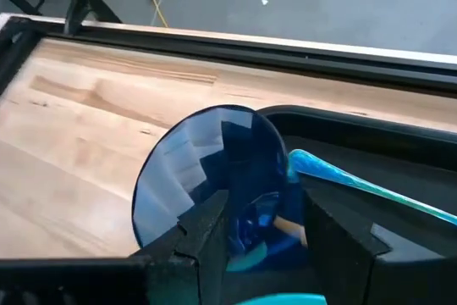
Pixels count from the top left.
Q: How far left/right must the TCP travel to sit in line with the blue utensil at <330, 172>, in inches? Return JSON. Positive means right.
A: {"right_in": 2.5}
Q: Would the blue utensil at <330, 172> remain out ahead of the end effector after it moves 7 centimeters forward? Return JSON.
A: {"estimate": true}
